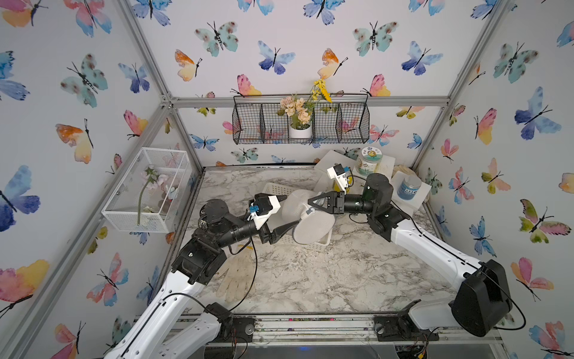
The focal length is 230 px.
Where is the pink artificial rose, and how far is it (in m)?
(151, 178), 0.756 m
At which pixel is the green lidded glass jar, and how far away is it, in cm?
(371, 156), 83.6 cm
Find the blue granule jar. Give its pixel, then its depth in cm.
(407, 190), 86.2 cm
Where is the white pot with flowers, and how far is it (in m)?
(298, 110), 0.824 m
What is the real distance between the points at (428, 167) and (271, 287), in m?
0.964
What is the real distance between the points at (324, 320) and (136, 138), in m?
0.914
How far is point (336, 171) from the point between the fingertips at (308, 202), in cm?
12.2
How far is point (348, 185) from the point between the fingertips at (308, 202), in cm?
12.9
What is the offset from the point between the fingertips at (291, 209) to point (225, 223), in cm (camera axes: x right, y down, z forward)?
-13.5, 1.8, -12.1
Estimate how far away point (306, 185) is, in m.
1.169
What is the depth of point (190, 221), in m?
1.029
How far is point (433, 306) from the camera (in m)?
0.572
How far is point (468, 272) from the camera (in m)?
0.435
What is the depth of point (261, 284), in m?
0.852
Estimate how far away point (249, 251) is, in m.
0.923
